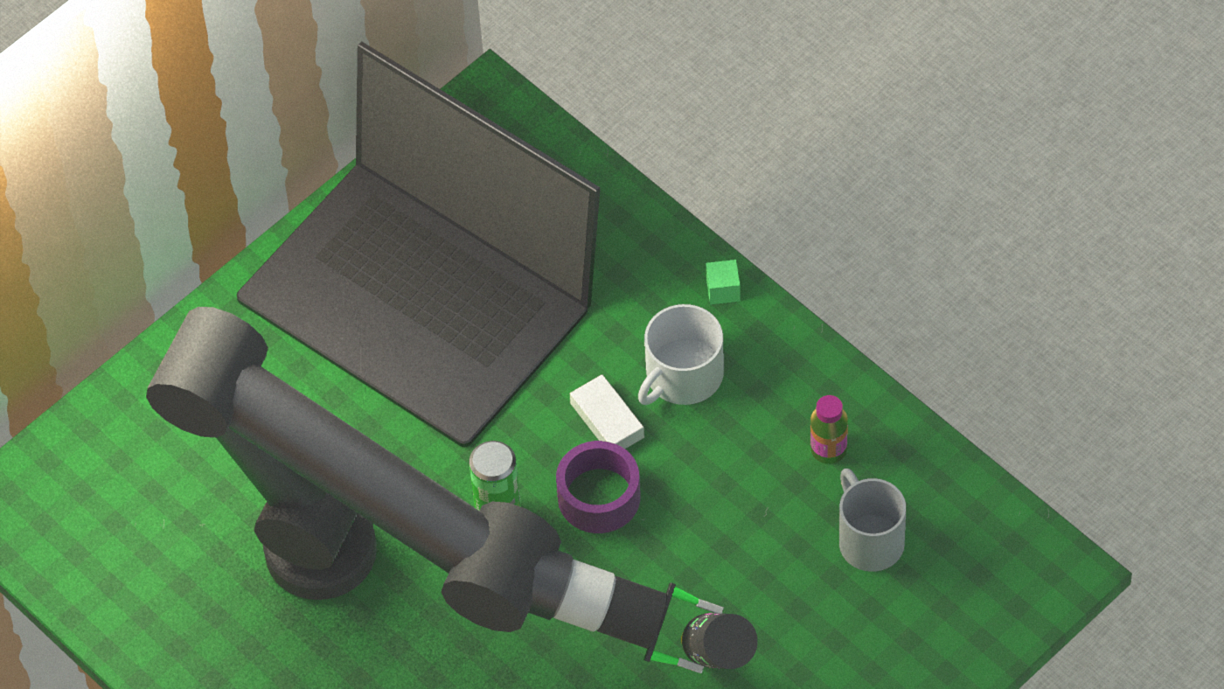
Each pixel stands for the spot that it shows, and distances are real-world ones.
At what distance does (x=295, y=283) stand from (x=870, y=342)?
1.176m

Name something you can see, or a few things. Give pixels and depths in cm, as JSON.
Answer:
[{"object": "mug", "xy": [871, 522], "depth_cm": 530.9}, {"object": "box", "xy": [606, 413], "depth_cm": 537.4}]

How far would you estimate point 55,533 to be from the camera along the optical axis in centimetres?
534.3

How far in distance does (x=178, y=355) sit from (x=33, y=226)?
30.0cm

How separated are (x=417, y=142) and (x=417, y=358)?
0.258 meters

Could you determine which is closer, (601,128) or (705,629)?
(705,629)

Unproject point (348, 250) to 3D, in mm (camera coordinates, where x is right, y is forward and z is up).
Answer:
(-316, 5521, 113)

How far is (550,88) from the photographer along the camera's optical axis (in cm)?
665.7

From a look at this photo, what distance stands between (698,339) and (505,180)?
0.297 metres

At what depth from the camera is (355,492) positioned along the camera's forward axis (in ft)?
16.511

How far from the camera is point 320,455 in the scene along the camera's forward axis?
16.488 ft

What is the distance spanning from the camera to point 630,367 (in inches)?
213.99

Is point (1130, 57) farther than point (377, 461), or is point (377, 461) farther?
point (1130, 57)

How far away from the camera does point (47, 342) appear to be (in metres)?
5.393

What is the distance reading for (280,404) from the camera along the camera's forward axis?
16.492ft

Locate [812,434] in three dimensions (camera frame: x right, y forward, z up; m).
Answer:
(0.232, 5.325, -0.105)

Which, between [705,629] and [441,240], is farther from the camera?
[441,240]

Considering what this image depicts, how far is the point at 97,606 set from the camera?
5290mm
